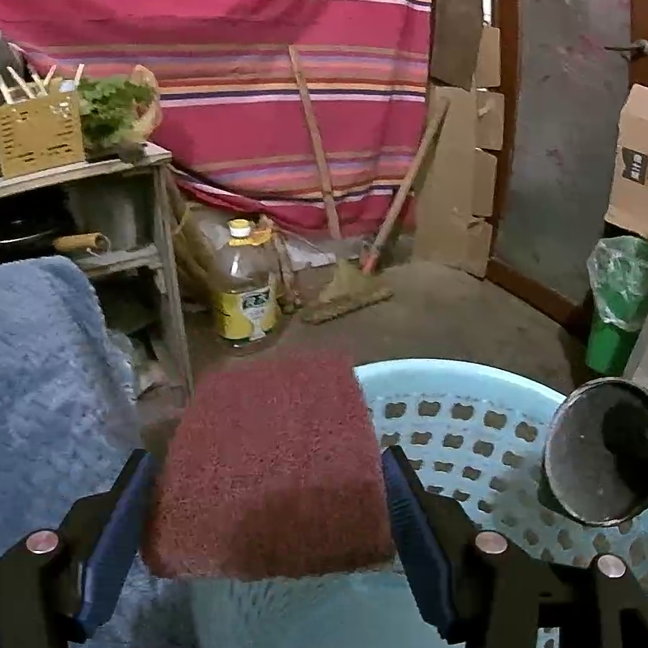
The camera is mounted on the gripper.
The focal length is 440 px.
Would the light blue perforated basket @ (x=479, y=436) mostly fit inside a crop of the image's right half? Yes
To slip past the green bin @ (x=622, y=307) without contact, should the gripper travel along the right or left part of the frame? Left
